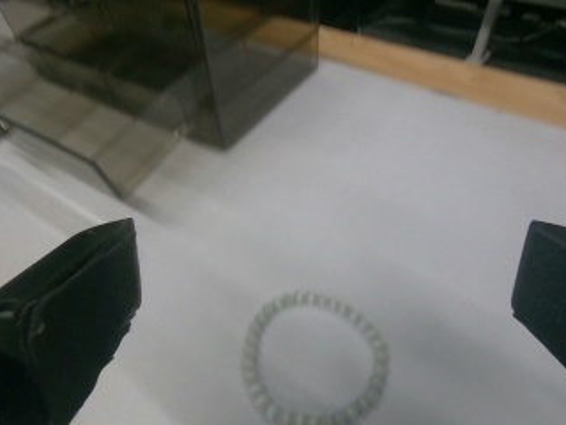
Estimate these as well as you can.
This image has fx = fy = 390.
Operator: Distance of the spot at [315, 284] from the lens in mm?
Robot: 201 mm
Operator: Estimate depth: the spot at [515, 151]. In mm, please.
Robot: 259 mm
Operator: Depth-wise, which is further back, the spot at [294, 133] or the spot at [156, 27]?
Robot: the spot at [294, 133]
